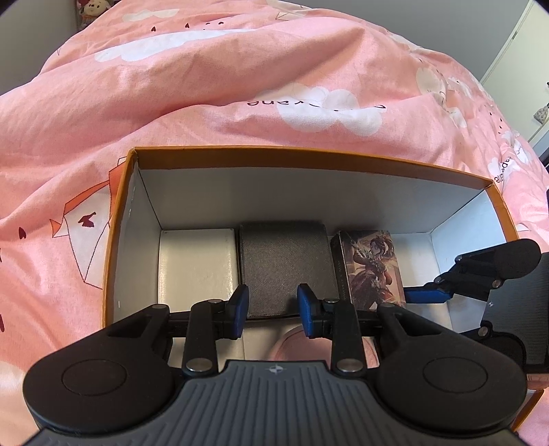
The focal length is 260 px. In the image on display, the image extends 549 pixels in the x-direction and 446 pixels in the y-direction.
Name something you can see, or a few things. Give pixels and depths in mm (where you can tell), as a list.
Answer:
- card pack [372, 270]: 206 mm
- dark wallet [286, 264]: 190 mm
- box [373, 161]: 146 mm
- pink quilt [205, 85]: 239 mm
- plush toy [91, 10]
- white case [197, 260]: 182 mm

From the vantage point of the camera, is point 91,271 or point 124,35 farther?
point 124,35

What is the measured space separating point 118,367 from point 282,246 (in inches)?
6.09

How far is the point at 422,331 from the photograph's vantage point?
73 mm

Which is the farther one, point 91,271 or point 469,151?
point 469,151

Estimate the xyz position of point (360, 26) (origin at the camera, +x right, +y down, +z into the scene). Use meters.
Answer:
(0.130, -0.311, 0.286)

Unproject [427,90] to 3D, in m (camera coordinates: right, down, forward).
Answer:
(0.293, -0.267, 0.377)

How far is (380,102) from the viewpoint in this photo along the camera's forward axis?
0.297 m

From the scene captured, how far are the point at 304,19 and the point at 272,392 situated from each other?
471 millimetres

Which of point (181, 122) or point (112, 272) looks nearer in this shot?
point (112, 272)

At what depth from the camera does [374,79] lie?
30.0cm

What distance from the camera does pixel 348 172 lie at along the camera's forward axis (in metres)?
0.153

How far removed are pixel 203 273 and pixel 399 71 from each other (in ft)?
1.333

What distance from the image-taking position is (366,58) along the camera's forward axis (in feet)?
0.961

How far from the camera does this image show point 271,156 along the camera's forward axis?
13.4 cm

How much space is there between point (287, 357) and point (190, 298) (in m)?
0.078

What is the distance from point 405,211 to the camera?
210 millimetres

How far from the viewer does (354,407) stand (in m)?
0.045
